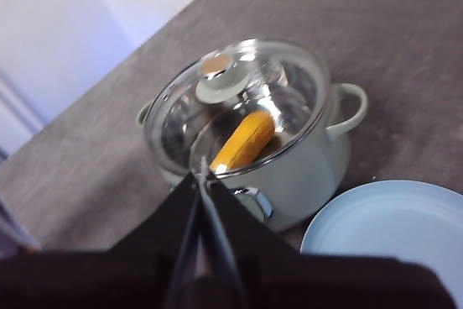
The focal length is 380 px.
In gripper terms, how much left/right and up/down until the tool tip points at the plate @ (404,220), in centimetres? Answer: right: 22.2, then down: 19.4
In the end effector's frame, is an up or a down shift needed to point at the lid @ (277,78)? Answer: down
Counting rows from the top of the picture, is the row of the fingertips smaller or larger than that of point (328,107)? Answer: larger
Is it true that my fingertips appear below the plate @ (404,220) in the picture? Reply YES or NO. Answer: NO
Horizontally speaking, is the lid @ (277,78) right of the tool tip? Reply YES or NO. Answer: YES
